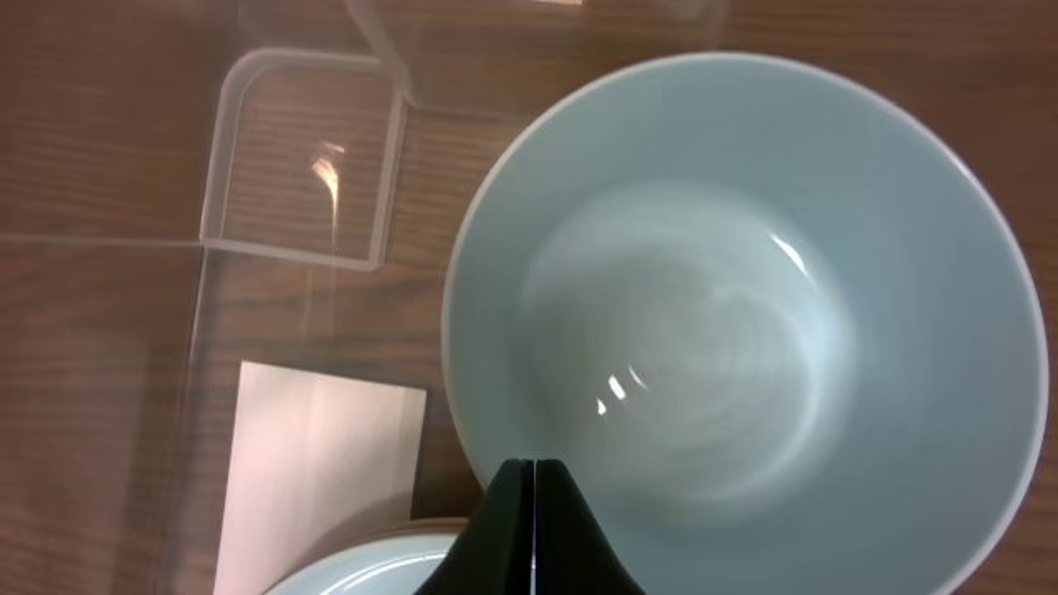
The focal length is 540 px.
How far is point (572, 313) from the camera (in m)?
0.17
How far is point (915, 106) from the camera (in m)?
0.17
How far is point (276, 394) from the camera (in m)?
0.20
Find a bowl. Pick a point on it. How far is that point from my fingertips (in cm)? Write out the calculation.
Where the fingertips would meet: pixel (523, 492), depth ≈ 9.5 cm
Bowl: pixel (744, 321), depth ≈ 16.4 cm
Ahead = object depth - fingertip depth = 16.4 - 9.5 = 6.9 cm
Right of the fingertips ≈ 6.8 cm
Down from the fingertips ≈ -2.7 cm
Straight-line distance = sqrt(ahead^2 + right^2 + down^2) = sqrt(6.9^2 + 6.8^2 + (-2.7)^2) = 10.1 cm
